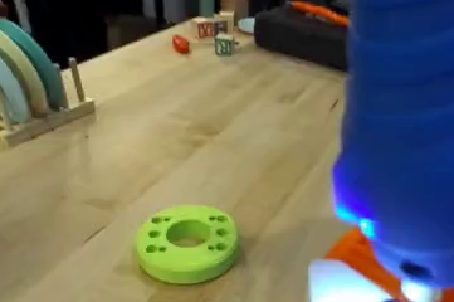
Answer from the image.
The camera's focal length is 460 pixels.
- How about the green disc @ (188, 243), does it exceed 0.04 meters across?
- yes
